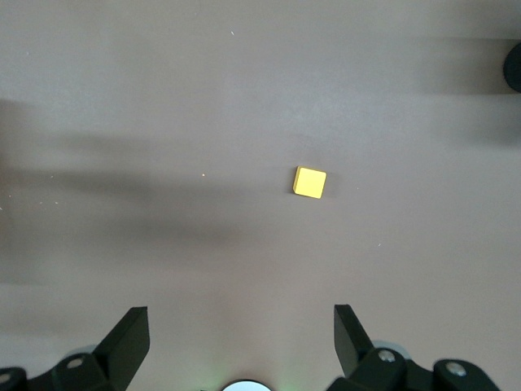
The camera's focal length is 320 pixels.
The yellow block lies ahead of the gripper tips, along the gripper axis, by 432 millimeters.
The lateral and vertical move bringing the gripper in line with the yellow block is 102 millimeters right and 36 millimeters up.
